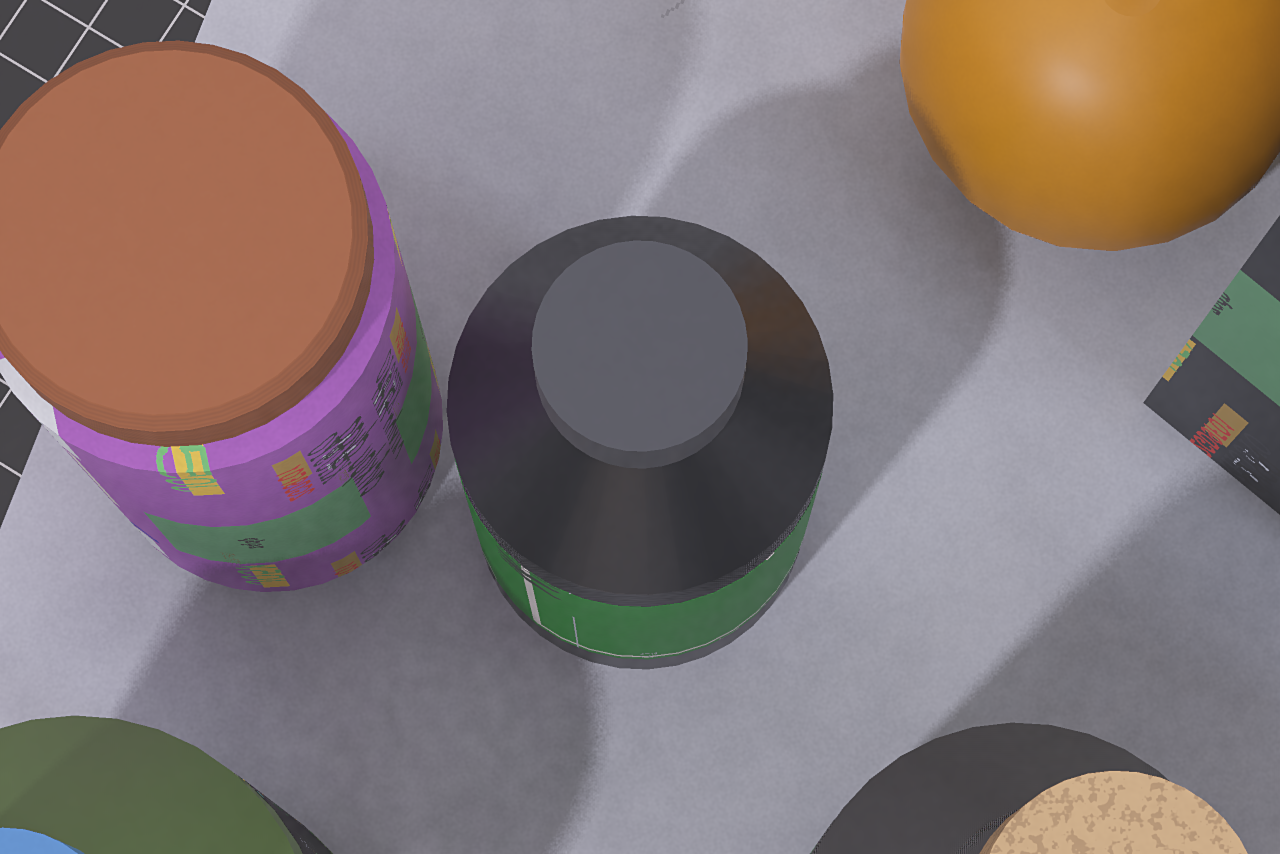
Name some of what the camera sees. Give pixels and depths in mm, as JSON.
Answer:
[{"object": "jar", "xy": [215, 313], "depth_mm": 457}]

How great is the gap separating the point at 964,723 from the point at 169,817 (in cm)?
18.1

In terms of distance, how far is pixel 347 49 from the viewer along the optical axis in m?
0.613

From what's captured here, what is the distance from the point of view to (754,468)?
491 millimetres

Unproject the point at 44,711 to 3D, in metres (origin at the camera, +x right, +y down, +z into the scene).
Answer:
(-0.104, 0.050, 0.590)

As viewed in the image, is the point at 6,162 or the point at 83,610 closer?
the point at 6,162

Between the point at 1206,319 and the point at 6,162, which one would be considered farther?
the point at 1206,319

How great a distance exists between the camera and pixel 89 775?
1.497 ft

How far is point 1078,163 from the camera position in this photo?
1.815ft

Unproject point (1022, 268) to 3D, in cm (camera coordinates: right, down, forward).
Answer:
(6.9, -2.8, 60.5)

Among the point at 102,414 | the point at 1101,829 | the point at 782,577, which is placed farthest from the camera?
the point at 782,577

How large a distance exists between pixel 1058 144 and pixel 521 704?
0.445 ft

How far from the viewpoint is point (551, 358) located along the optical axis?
0.467 meters

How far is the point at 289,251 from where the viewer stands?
0.459 metres

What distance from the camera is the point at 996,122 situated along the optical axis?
1.822 ft

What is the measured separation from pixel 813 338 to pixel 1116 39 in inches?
3.22

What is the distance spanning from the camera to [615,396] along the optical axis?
0.466m

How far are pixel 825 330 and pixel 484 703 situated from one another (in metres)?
0.090
